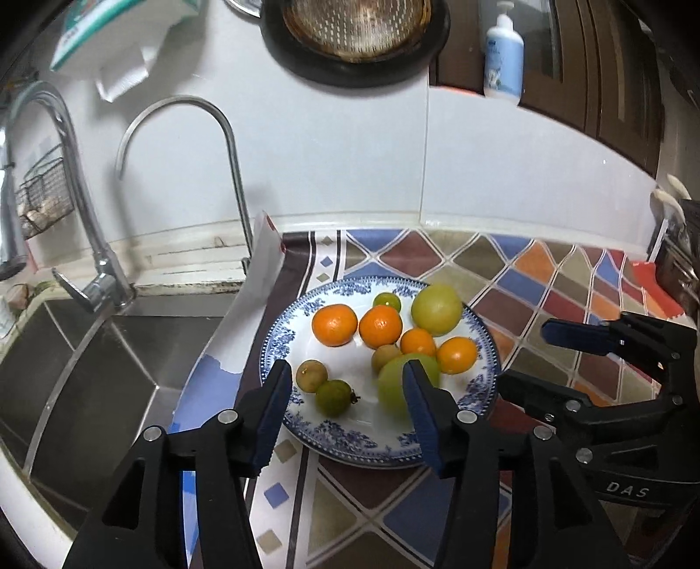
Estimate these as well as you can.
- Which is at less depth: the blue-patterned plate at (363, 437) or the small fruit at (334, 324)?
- the blue-patterned plate
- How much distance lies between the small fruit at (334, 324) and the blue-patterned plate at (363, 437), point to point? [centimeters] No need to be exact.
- 10 centimeters
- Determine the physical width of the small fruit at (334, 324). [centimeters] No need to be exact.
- 4 centimeters
